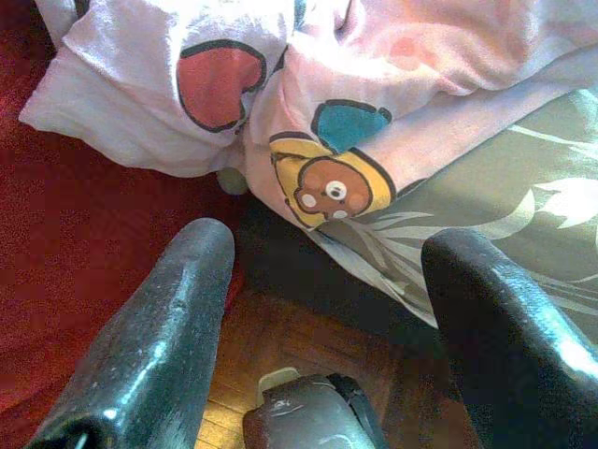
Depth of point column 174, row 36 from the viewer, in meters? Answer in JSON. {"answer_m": 0.204}
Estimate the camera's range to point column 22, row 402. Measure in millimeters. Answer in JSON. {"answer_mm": 308}
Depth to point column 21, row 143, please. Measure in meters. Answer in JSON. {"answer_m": 0.221}
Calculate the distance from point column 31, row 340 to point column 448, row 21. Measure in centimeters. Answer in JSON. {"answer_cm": 36.7}
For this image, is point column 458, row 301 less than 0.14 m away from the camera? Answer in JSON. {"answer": true}
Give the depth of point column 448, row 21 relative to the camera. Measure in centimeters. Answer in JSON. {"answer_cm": 20.7}
